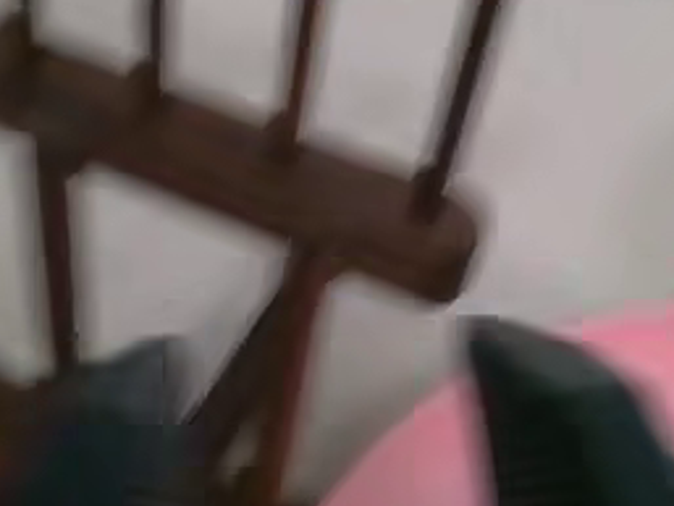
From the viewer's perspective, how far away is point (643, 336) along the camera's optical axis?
0.213 m

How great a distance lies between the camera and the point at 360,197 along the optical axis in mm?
177

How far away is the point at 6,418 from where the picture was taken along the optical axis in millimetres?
202

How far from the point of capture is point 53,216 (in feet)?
0.519

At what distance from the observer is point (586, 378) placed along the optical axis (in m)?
0.083

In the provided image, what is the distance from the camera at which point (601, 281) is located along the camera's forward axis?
265mm

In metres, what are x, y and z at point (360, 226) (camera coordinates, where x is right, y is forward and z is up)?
(0.004, 0.171, 0.004)

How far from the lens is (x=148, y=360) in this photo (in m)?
0.089

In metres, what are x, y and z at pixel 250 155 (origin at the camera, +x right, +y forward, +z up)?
(-0.015, 0.183, 0.017)

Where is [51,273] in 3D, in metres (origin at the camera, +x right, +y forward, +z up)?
(-0.046, 0.163, -0.003)

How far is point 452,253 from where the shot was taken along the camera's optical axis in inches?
6.77

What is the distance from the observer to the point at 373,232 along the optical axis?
0.170m
